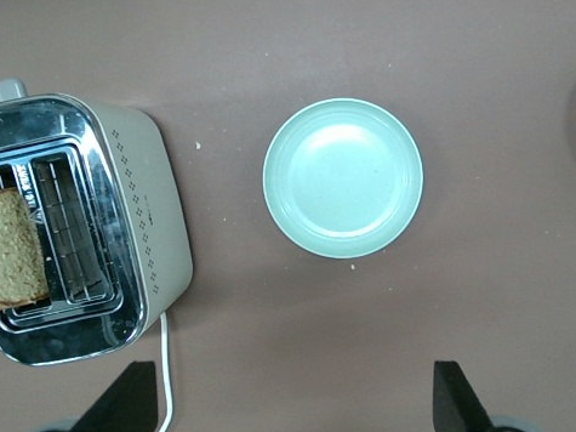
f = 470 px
Which sits closer to the camera, pixel (93, 279) or pixel (227, 124), in this frame?
Pixel (93, 279)

I want to know how far pixel (507, 223) is from the camera. Answer in m. Roughly is fine.
0.59 m

In the actual world, pixel (507, 223) is how far from pixel (223, 214) in m? Roughly is fine.
0.37 m

Distance from pixel (103, 16) to pixel (53, 45) in m? Roughly is fine.
0.07 m

At what distance from the camera does pixel (103, 16) appear in m? Roughly is fine.
0.60 m

What is the depth value of pixel (281, 164) in m? Roughly is fine.
0.59 m

distance from camera to pixel (53, 45) in m? Roughly is fine.
0.61 m

